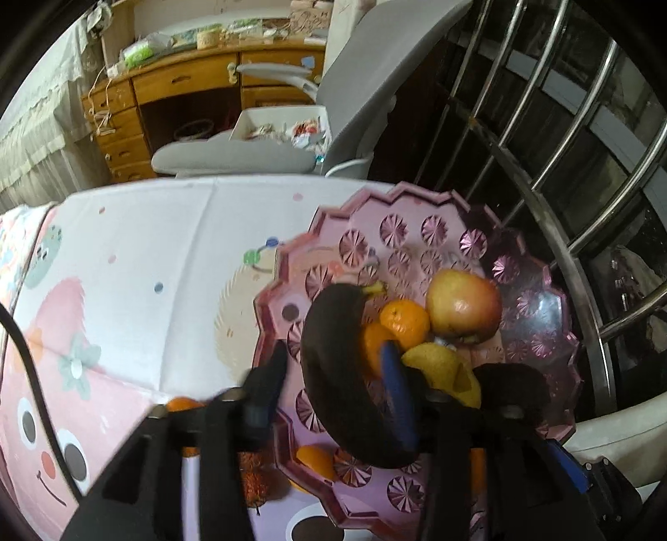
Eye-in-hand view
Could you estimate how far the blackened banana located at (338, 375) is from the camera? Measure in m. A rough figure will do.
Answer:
0.13 m
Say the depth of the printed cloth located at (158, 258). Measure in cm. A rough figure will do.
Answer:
22 cm
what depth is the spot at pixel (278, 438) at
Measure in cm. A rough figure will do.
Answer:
10 cm
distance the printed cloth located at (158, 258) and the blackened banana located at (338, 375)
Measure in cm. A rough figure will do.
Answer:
22 cm
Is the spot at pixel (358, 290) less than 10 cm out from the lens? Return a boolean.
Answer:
False
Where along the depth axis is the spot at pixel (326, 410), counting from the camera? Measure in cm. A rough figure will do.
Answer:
12 cm
